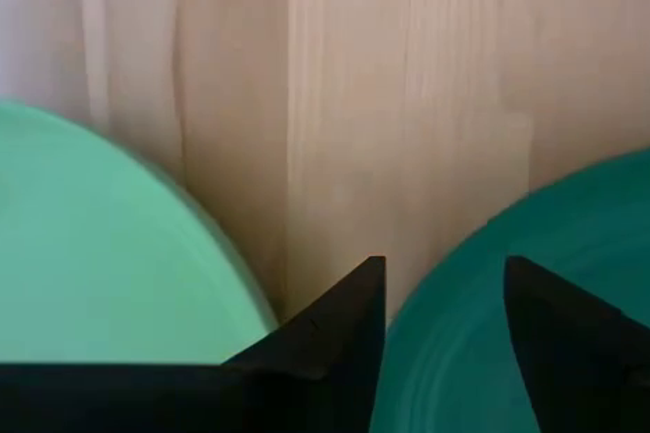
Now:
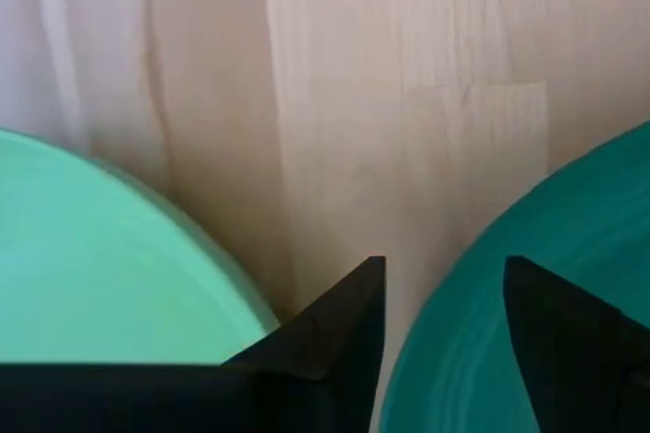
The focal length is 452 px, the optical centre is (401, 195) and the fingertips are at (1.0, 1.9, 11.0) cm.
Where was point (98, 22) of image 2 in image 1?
[132, 21]
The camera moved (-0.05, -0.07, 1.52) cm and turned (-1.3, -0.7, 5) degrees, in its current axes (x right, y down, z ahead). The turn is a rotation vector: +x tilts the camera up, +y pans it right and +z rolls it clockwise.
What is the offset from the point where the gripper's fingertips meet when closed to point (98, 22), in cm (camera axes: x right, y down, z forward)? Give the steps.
In image 1: (132, 21)
Lens distortion: small
Corrected for the turn = (132, 21) rotated by (1.3, 0.7, -5) degrees = (123, 34)
Shift in x = 123 − 98 = 25 px
Pixels from centre = 123 − 401 = -278 px
Depth = (focal length × move right − pixels from centre × move ahead) / shift = (452 × (-0.05) − (-278) × 1.52) / 25 = (-22.6 − (-422.56)) / 25 = 399.96 / 25 = 16.0 cm
Right of the camera ≈ -10.9 cm
Down from the camera ≈ -6.2 cm
From the fingertips = (right, down, depth) − fingertips = (-10.9, -6.2, 16.0) − (1.0, 1.9, 11.0) = (-11.9, -8.1, 5.0) cm
Between the fingers? no
